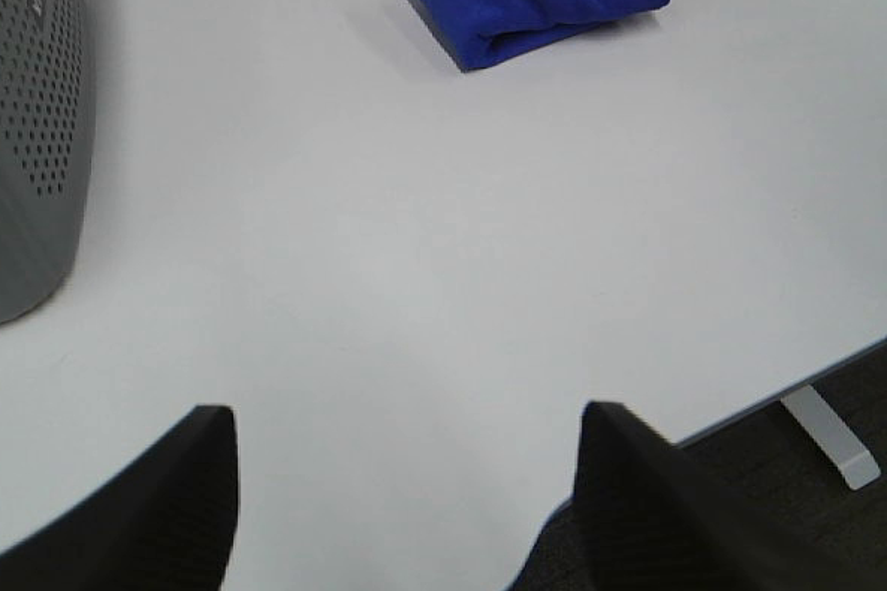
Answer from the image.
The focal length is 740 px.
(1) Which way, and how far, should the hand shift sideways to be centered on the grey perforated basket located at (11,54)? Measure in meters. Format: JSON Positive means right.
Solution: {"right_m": -0.19}
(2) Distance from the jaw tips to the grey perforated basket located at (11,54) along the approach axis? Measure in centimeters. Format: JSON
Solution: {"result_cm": 28}
